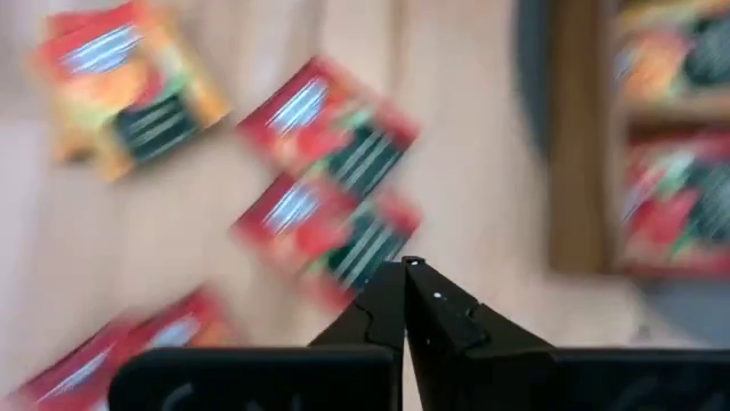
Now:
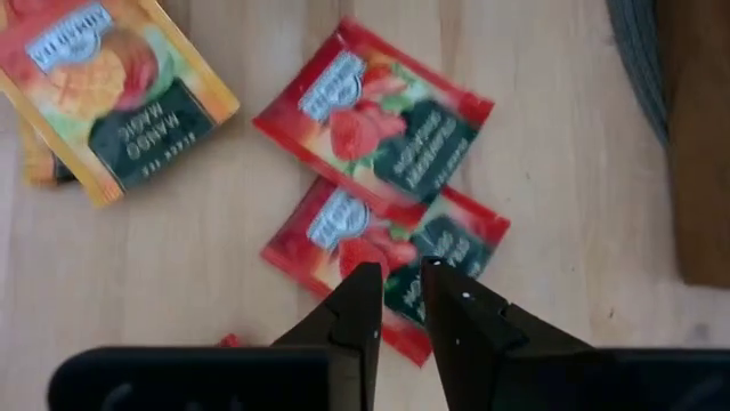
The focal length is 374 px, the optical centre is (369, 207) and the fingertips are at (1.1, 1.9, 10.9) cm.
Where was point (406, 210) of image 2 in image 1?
[344, 203]
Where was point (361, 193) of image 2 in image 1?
[312, 188]
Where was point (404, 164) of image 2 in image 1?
[346, 169]
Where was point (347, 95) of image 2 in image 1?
[308, 115]
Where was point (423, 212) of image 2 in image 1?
[357, 206]
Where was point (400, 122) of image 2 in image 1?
[347, 138]
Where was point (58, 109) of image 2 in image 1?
[89, 103]
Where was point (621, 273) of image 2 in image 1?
[505, 263]
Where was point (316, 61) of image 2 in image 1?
[288, 88]
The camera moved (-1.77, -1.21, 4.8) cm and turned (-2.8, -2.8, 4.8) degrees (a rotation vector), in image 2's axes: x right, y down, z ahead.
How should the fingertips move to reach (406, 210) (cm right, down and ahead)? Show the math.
Same point in image 1: (344, 203)
Lens distortion: small
Corrected for the turn = (344, 203) rotated by (2.8, 2.8, -4.8) degrees = (361, 186)
Parallax in x = 361 − 406 = -45 px
Pixels from centre = 361 − 369 = -8 px
Depth = (focal length × move right − pixels from centre × move ahead) / parallax = (374 × (-1.77) − (-8) × 4.8) / (-45) = (-661.98 − (-38.4)) / (-45) = -623.58 / (-45) = 13.9 cm
Right of the camera = (x − centre x) × depth / focal length = (406 − 369) × 13.9 / 374 = 1.4 cm
Down from the camera = (y − centre y) × depth / focal length = (210 − 207) × 13.9 / 374 = 0.1 cm
Offset = (right, down, depth) − fingertips = (1.4, 0.1, 13.9) − (1.1, 1.9, 10.9) = (0.3, -1.8, 3.0) cm
Between the fingers? no
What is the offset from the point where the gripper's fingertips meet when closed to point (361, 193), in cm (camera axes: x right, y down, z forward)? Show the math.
Same point in image 1: (312, 188)
Lens distortion: small
Corrected for the turn = (312, 188) rotated by (2.8, 2.8, -4.8) degrees = (328, 174)
Parallax in x = 328 − 361 = -33 px
Pixels from centre = 328 − 369 = -41 px
Depth = (focal length × move right − pixels from centre × move ahead) / parallax = (374 × (-1.77) − (-41) × 4.8) / (-33) = (-661.98 − (-196.8)) / (-33) = -465.18 / (-33) = 14.1 cm
Right of the camera = (x − centre x) × depth / focal length = (361 − 369) × 14.1 / 374 = -0.3 cm
Down from the camera = (y − centre y) × depth / focal length = (193 − 207) × 14.1 / 374 = -0.5 cm
Offset = (right, down, depth) − fingertips = (-0.3, -0.5, 14.1) − (1.1, 1.9, 10.9) = (-1.4, -2.4, 3.2) cm
Between the fingers? no
